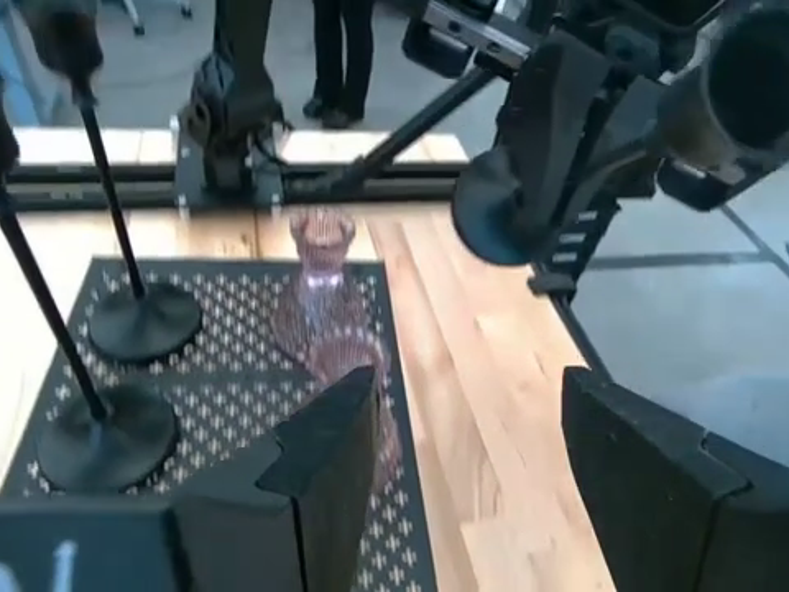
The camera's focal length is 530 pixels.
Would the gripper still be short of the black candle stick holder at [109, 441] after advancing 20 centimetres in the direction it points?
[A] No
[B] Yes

A

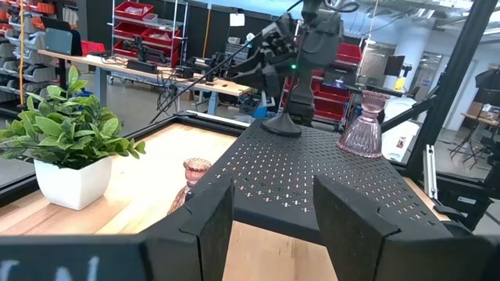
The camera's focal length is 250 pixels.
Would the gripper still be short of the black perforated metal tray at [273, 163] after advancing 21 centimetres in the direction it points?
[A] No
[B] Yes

A

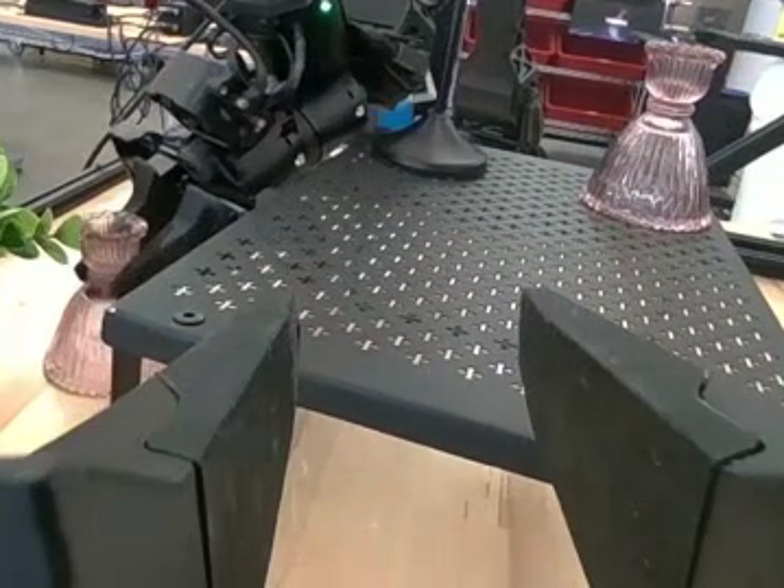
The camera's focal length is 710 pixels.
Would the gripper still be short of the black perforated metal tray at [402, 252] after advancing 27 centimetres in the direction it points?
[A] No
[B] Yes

A

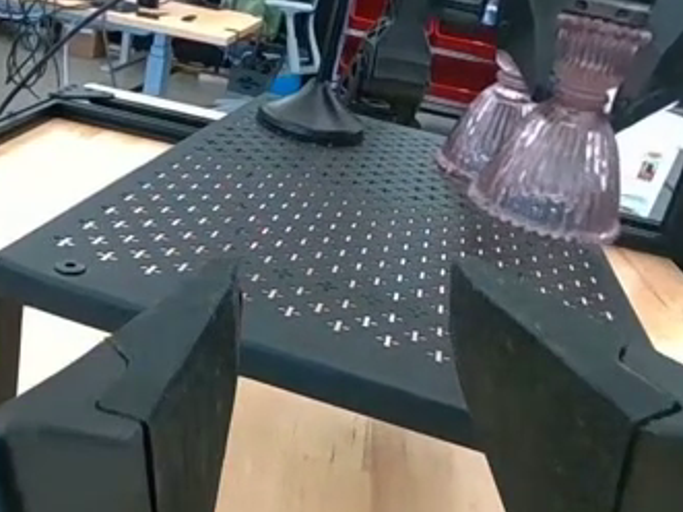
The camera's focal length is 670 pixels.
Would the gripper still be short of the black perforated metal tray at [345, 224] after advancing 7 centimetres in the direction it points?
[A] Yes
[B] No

A

